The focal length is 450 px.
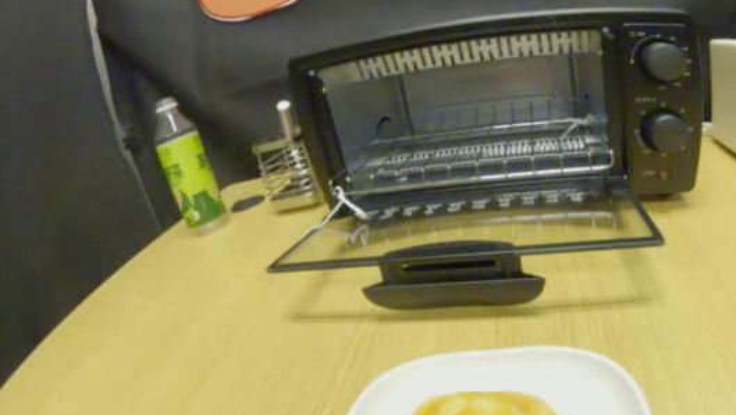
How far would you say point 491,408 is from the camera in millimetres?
125

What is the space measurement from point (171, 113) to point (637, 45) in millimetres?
531

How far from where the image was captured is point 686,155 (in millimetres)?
292

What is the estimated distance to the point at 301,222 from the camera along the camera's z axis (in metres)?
0.52

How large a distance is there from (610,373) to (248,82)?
804 mm

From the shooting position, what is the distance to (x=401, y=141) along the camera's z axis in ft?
1.84

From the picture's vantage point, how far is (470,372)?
20.1 cm

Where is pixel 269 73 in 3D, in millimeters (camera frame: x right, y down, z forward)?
(-196, -286, 786)

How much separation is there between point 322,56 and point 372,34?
0.41 m

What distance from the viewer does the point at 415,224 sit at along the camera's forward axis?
0.40 meters

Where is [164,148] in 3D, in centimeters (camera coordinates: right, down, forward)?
(-27.2, -9.7, 54.0)

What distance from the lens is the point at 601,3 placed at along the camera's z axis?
600 millimetres

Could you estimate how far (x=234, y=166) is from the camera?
2.847 ft

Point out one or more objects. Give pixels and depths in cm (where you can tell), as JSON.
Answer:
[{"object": "black toaster oven", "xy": [498, 116], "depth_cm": 56.1}, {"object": "green bottle", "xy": [188, 165], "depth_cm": 54.9}, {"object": "small wire holder", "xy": [285, 165]}, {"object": "white square plate", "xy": [547, 372], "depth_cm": 18.6}]

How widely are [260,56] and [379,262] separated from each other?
65.4cm

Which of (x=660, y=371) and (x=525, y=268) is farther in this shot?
(x=525, y=268)

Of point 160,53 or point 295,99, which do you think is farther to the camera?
point 160,53

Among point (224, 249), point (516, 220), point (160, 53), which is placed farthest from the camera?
point (160, 53)
